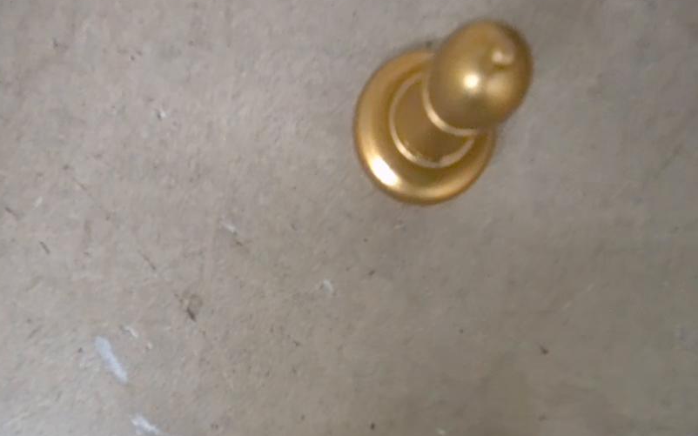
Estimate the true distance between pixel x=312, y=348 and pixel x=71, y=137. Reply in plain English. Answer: Close to 0.059 m.
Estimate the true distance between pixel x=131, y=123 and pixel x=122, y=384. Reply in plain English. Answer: Close to 0.047 m.
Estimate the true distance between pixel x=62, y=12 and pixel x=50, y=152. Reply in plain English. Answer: Close to 0.024 m.
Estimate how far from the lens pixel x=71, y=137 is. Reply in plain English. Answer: The camera is 0.109 m from pixel x=71, y=137.
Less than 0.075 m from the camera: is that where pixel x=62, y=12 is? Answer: no
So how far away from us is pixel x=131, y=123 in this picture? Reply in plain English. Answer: I'd say 0.111 m.
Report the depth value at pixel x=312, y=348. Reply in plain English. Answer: Approximately 0.112 m.
